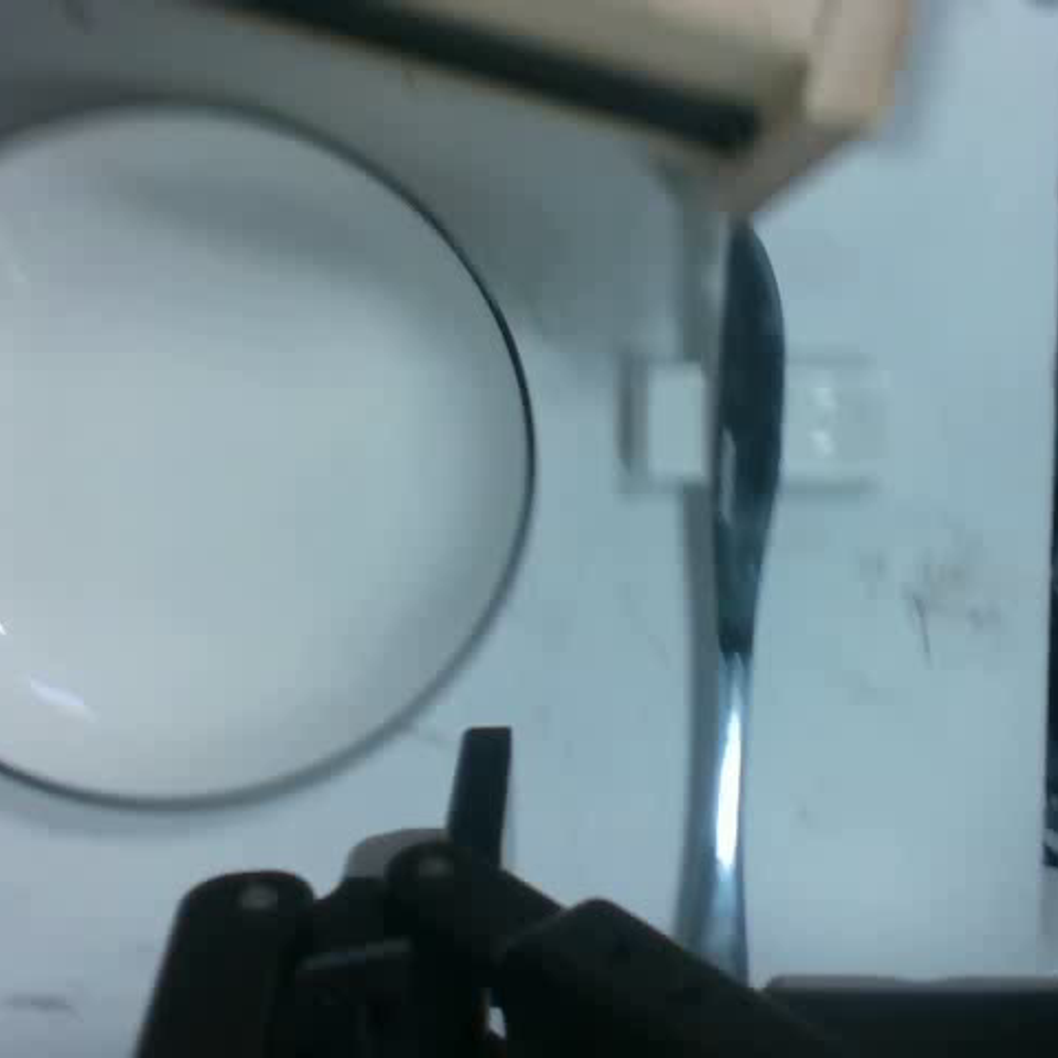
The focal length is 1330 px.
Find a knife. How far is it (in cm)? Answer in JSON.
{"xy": [737, 620], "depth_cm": 37.5}
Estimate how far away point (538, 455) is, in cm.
36.8
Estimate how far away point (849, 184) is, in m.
0.375
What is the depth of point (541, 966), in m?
0.109
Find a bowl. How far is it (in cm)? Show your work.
Pixel: (162, 441)
Opposite edges: (201, 106), (201, 803)
Span in the image = 803 - 106 = 697 px
Actual span ≈ 17.9 cm
Distance from the camera = focal length × actual span / span in the image = 1330 × 17.9 / 697 = 34.2 cm
